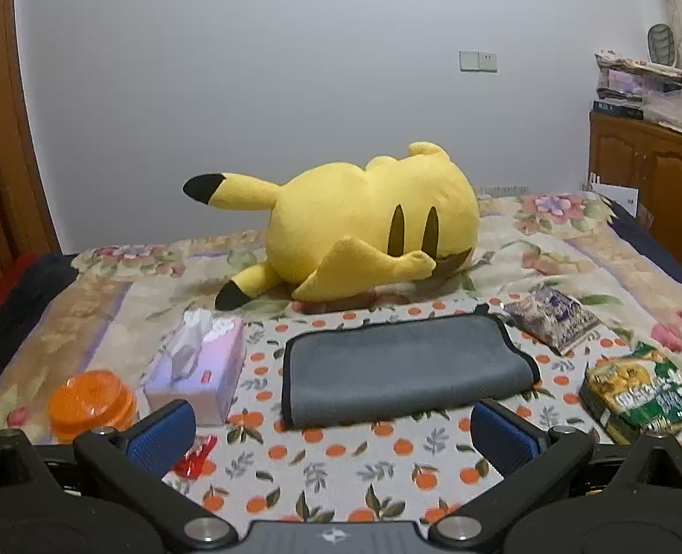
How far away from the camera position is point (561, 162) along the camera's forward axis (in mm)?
1814

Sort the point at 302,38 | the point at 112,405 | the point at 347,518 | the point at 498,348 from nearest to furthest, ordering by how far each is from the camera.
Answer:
the point at 112,405
the point at 347,518
the point at 498,348
the point at 302,38

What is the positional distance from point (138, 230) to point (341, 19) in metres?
1.263

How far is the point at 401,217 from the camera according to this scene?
72.5 centimetres

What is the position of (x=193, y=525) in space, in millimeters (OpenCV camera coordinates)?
(-24, 39, 57)

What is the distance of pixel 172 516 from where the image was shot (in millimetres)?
60

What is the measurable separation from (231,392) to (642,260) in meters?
0.891

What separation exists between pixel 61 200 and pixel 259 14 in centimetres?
121.1

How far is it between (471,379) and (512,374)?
2.00 inches

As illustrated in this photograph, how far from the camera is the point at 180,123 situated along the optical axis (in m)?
1.615

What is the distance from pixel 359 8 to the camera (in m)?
1.487

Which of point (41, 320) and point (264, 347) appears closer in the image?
point (264, 347)

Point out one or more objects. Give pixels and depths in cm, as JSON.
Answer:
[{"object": "orange-print cloth", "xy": [332, 470], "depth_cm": 39.3}, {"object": "grey towel", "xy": [410, 369], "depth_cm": 50.7}]

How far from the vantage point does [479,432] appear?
0.434 feet

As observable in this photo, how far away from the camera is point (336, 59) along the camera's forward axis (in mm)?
1573

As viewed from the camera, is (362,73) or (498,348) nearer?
(498,348)

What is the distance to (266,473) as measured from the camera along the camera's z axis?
1.295 ft

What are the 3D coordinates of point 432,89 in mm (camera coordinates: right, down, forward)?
(384, -791, 1651)
